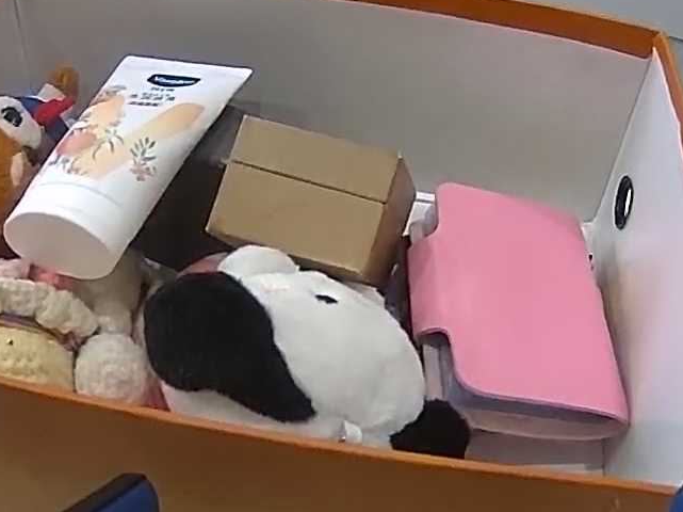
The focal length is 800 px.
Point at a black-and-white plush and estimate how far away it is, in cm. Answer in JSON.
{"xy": [282, 342], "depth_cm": 21.4}
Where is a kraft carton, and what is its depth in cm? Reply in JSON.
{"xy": [314, 193], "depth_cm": 26.1}
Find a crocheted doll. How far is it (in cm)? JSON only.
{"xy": [5, 321], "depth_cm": 22.4}
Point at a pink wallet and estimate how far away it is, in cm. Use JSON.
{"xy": [511, 294], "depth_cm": 29.3}
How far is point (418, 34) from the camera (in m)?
0.319
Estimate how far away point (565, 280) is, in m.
0.311
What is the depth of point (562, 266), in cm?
31.5
